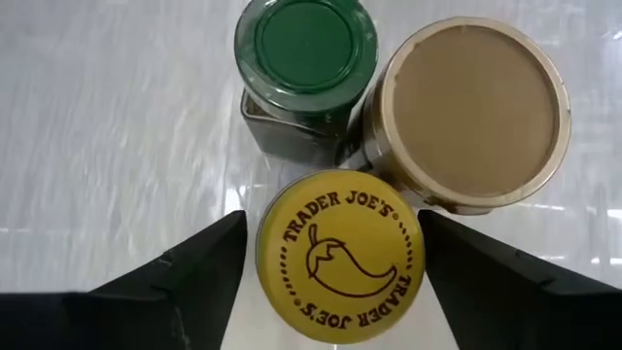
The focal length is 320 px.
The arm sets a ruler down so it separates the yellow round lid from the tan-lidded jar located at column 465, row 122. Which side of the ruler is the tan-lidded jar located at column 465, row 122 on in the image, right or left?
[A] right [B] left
[A]
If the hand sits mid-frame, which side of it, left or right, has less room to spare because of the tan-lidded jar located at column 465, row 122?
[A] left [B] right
[B]
